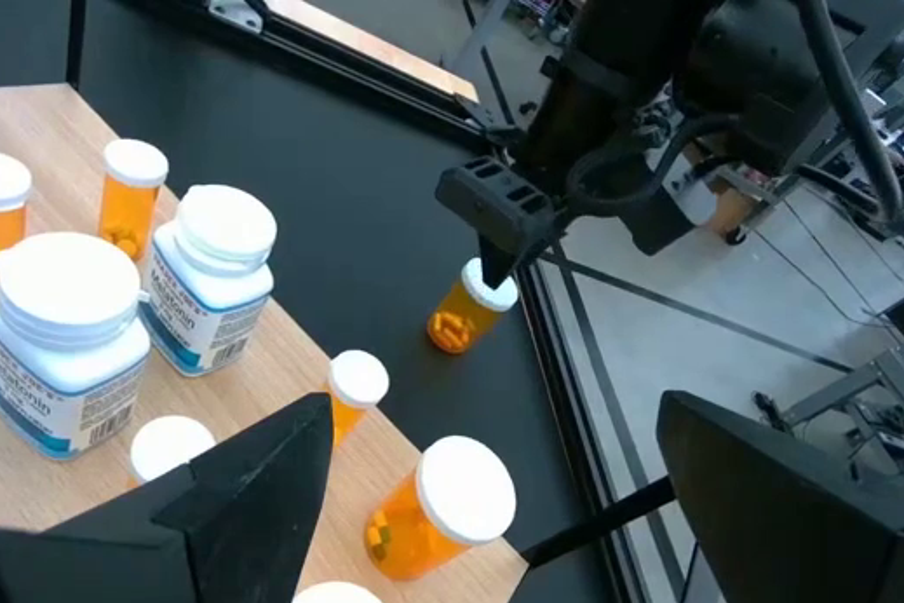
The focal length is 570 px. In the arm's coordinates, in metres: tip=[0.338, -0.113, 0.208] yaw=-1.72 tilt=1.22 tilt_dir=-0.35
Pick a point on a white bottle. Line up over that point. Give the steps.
White bottle: at (206, 277)
Going straight down, the gripper lands at: (309, 595)
Offset right in the picture ≈ -0.066 m
Offset up in the picture ≈ 0.114 m
Picture right, in the arm's axes = (cos(yaw), sin(yaw)) = (cos(-1.72), sin(-1.72)) = (-0.149, -0.989)
Picture up, in the arm's axes = (-sin(yaw), cos(yaw)) = (0.989, -0.149)
Move = offset right × picture right + offset up × picture up = -0.066 × (-0.149, -0.989) + 0.114 × (0.989, -0.149) = (0.123, 0.048) m
Goal = tip + move = (0.338, -0.113) + (0.123, 0.048) = (0.461, -0.065) m
Distance to move = √(0.123² + 0.048²) = 0.132 m
Lined up to begin with (within 0.02 m)? 0.132 ≥ 0.02, so no
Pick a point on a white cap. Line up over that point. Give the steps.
White cap: at (465, 487)
Going straight down, the gripper lands at: (309, 595)
Offset right in the picture ≈ 0.058 m
Offset up in the picture ≈ 0.053 m
Picture right, in the arm's axes = (cos(yaw), sin(yaw)) = (cos(-1.72), sin(-1.72)) = (-0.149, -0.989)
Picture up, in the arm's axes = (-sin(yaw), cos(yaw)) = (0.989, -0.149)
Move = offset right × picture right + offset up × picture up = 0.058 × (-0.149, -0.989) + 0.053 × (0.989, -0.149) = (0.044, -0.065) m
Goal = tip + move = (0.338, -0.113) + (0.044, -0.065) = (0.382, -0.178) m
Distance to move = √(0.044² + (-0.065)²) = 0.078 m
Lined up to begin with (within 0.02 m)? 0.078 ≥ 0.02, so no
